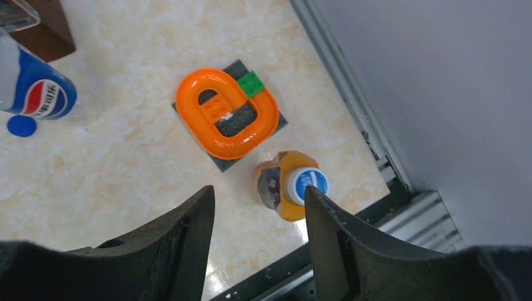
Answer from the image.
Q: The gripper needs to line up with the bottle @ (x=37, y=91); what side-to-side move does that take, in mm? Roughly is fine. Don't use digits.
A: two hundred thirty-four millimetres to the left
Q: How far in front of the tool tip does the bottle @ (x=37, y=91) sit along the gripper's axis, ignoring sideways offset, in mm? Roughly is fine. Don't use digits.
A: one hundred forty-nine millimetres
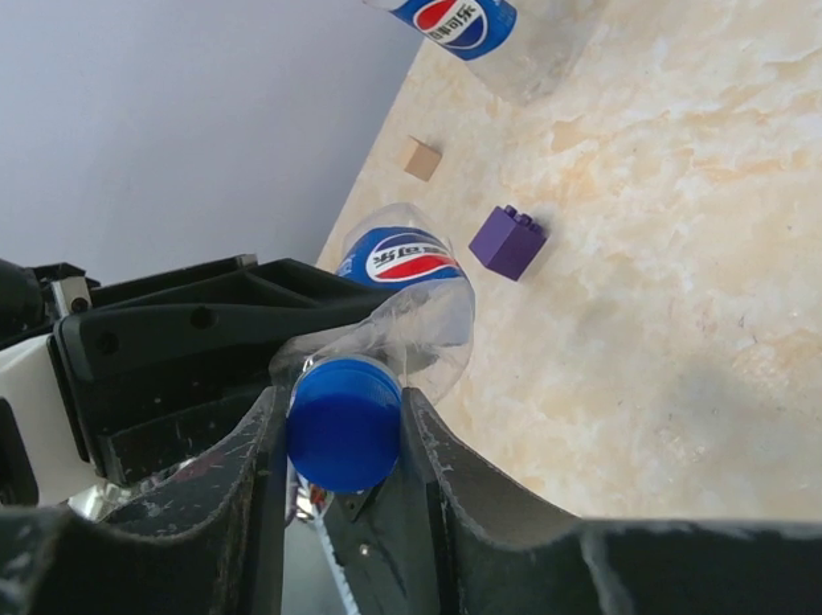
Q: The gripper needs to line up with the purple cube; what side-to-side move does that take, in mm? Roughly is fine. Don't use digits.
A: one hundred seven millimetres to the right
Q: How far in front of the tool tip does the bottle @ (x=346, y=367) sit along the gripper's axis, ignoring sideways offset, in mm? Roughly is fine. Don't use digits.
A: seven millimetres
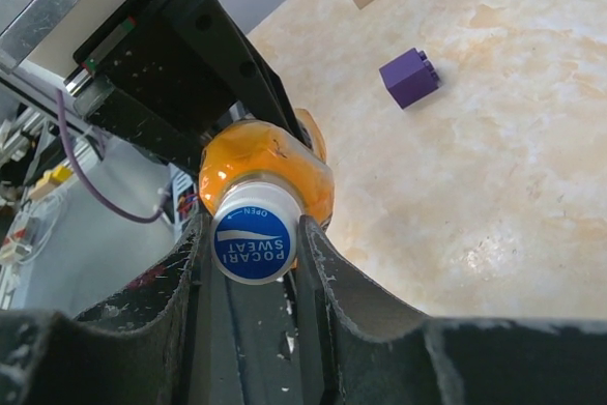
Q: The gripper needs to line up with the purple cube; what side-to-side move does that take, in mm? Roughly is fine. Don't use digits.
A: one hundred twenty-seven millimetres to the right
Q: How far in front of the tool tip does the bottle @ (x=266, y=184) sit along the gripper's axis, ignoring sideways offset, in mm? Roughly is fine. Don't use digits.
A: fourteen millimetres
